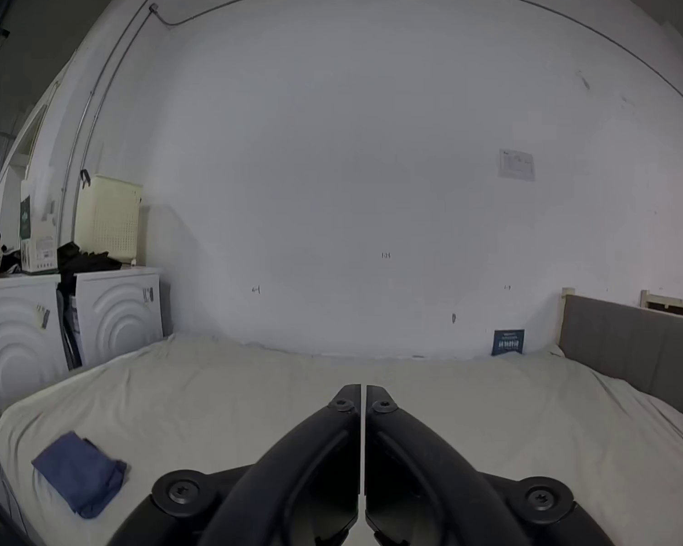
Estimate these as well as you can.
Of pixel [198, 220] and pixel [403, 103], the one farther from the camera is pixel [198, 220].
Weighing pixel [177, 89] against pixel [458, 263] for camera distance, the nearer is pixel [458, 263].
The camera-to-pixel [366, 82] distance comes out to 3.7ft.
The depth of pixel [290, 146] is 4.0ft.
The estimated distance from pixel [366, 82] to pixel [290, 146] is 1.8ft.
